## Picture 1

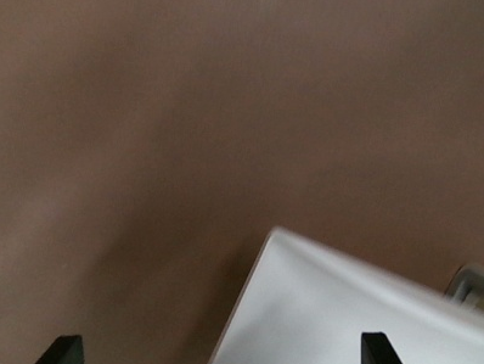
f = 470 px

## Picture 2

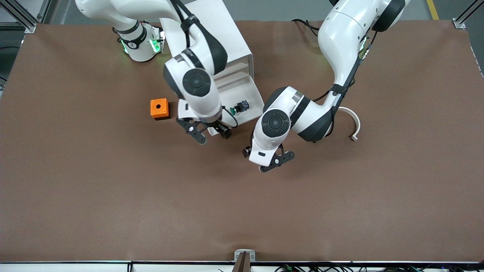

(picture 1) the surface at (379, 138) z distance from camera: 0.336 m
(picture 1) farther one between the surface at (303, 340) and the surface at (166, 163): The surface at (166, 163)
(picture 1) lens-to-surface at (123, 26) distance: 0.317 m
